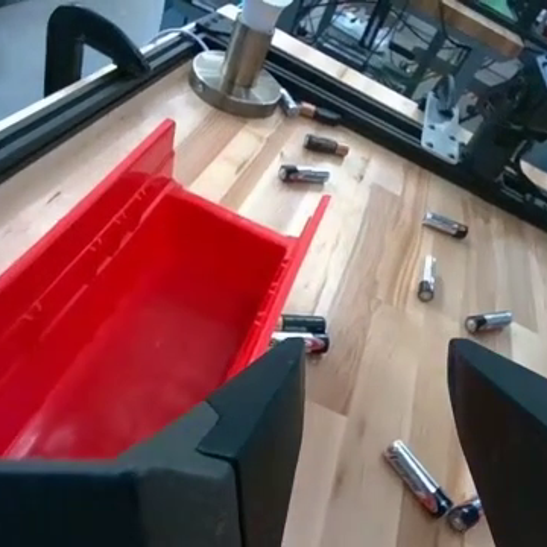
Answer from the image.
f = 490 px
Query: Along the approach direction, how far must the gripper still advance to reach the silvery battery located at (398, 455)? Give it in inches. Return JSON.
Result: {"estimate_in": 6.0}
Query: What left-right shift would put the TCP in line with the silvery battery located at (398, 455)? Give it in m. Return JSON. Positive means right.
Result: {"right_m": 0.026}
